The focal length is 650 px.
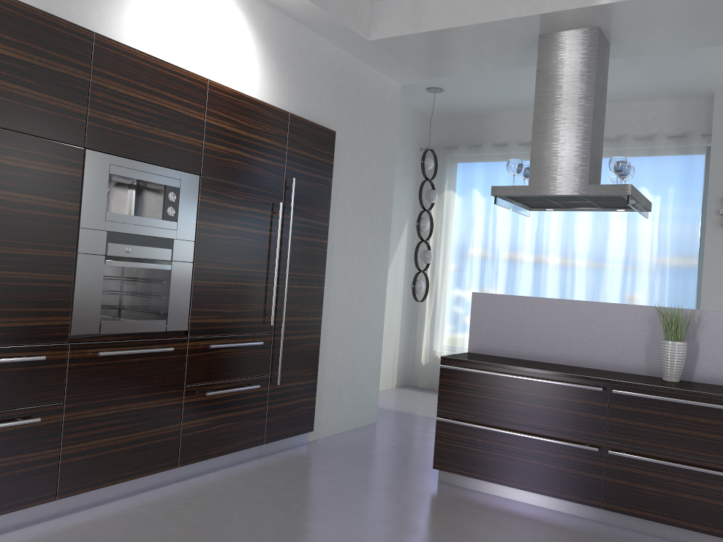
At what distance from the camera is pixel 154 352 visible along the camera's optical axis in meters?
3.77

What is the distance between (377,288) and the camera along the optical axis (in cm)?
599

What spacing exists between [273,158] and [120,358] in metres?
1.76

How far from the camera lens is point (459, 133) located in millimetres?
8216

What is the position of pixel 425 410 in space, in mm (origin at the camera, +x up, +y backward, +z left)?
(-1474, -6827, -670)

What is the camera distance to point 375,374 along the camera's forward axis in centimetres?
604

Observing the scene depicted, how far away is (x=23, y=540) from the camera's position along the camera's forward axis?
9.98ft

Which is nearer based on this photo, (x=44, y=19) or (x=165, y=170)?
(x=44, y=19)

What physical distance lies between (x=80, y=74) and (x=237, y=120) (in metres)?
1.14

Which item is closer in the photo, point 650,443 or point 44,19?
point 44,19

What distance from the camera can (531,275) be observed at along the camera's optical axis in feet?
24.7

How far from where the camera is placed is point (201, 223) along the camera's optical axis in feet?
13.2

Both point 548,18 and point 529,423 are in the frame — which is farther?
point 548,18

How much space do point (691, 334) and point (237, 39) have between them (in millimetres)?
3460

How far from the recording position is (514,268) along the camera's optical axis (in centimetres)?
768

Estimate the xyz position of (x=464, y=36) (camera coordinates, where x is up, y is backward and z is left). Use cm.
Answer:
(175, -484, -77)

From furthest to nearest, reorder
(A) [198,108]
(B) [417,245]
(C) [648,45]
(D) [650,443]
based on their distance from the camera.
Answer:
(B) [417,245]
(C) [648,45]
(A) [198,108]
(D) [650,443]

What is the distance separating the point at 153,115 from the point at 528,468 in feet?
10.1

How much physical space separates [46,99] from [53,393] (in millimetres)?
1442

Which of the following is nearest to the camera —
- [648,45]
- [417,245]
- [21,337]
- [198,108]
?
[21,337]

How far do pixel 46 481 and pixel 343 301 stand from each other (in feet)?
9.20

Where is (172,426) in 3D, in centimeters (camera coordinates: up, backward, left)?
(-94, -392, 114)

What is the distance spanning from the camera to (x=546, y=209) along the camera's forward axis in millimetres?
5393
